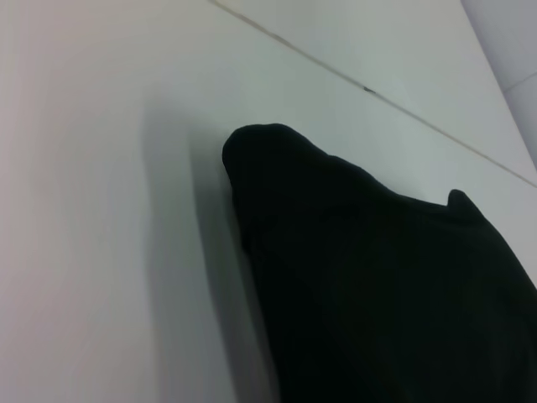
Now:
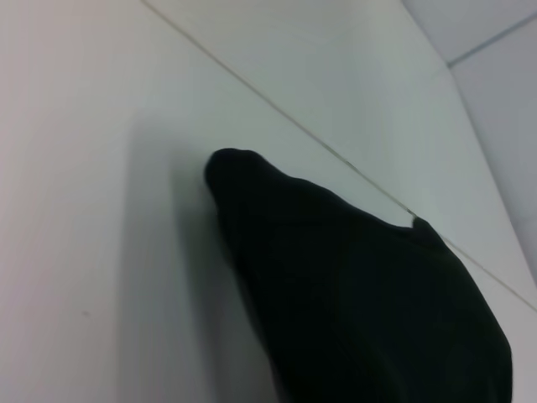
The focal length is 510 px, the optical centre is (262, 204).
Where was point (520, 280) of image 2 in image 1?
[512, 153]
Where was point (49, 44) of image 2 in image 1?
out of view
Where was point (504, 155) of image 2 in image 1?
[493, 15]
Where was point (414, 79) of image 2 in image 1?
out of view
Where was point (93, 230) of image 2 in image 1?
out of view
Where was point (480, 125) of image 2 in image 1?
out of view
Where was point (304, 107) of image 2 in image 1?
out of view
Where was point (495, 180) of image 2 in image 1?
[484, 45]
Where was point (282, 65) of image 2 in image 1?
out of view
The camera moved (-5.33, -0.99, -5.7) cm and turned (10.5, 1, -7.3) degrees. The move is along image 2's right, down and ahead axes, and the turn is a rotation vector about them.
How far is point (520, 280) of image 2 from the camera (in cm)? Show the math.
Same point in image 1: (512, 153)
Lens distortion: small
Without the rotation = (512, 153) rotated by (-10.5, -1, 7.3) degrees = (501, 278)
Shift in x = 501 - 520 = -19 px
Pixels from centre = 501 - 262 = 239 px
Depth = (focal length * move right - pixels from centre * move ahead) / shift = (510 * (-5.33) - 239 * (-5.7)) / (-19) = (-2718.3 - (-1362.3)) / (-19) = -1356 / (-19) = 71.4 cm
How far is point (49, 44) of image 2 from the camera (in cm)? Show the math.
Same point in image 1: out of view, so can't triangulate
Depth by eye ≈ 20.6 cm
